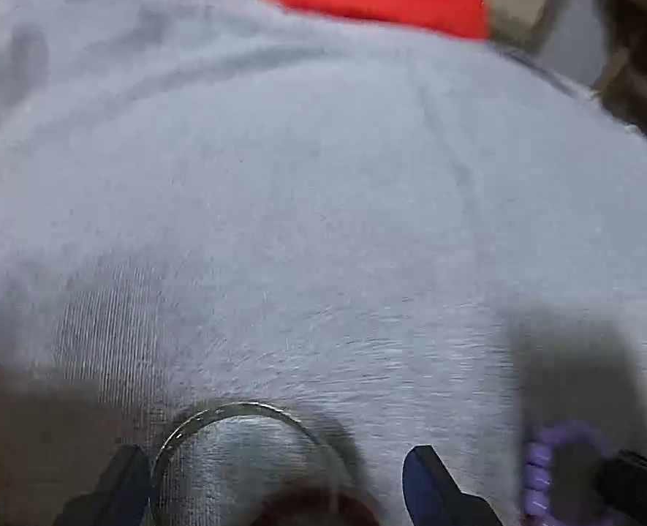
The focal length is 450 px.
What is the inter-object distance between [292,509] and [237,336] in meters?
0.068

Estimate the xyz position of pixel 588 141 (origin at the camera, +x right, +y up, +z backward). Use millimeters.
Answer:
(268, 132, -389)

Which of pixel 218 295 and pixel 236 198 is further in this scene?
pixel 236 198

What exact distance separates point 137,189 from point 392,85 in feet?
0.748

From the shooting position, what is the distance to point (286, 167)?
24.1 cm

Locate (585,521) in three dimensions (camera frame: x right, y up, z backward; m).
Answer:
(0.108, -0.095, -0.134)

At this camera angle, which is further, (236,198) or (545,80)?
(545,80)

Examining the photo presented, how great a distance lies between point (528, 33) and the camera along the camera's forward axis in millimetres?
794

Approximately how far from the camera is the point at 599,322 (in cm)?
20.8

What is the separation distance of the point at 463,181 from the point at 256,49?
0.205 metres

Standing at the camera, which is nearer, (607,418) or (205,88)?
(607,418)

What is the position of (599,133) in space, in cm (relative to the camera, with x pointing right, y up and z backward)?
(31.2, 15.7, -42.4)

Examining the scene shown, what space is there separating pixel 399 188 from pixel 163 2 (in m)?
0.290

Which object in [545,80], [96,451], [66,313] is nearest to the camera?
[96,451]

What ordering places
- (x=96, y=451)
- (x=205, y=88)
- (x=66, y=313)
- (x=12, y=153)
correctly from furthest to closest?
(x=205, y=88), (x=12, y=153), (x=66, y=313), (x=96, y=451)

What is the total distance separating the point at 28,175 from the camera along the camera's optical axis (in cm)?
21.0

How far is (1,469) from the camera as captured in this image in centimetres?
11.5

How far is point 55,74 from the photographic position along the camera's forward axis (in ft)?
0.949

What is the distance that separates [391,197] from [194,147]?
0.112 meters

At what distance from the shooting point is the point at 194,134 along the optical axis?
0.822 ft

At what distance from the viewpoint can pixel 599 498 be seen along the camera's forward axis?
14.1 cm

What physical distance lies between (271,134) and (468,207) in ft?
0.398

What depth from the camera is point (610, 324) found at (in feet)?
0.685
